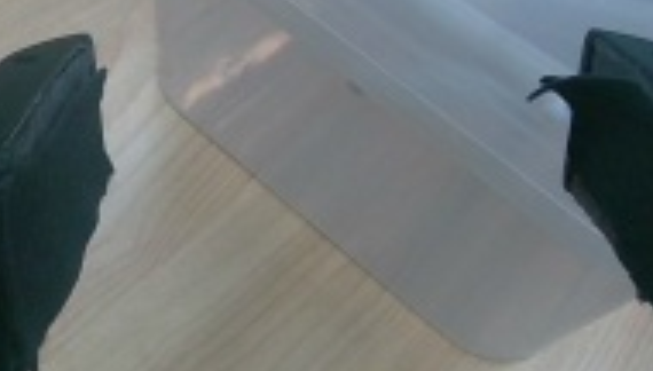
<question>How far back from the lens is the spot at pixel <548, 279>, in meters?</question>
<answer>The camera is 0.201 meters from the spot at pixel <548, 279>.</answer>
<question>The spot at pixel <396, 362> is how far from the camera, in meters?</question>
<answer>Depth: 0.246 meters.</answer>
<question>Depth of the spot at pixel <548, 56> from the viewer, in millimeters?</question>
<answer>159 millimeters from the camera.</answer>
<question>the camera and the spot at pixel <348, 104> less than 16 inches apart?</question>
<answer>yes</answer>
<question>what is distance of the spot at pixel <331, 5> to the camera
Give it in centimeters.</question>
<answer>I'd say 17.4 centimeters.</answer>
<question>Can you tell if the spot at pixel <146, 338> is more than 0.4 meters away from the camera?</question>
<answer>no</answer>
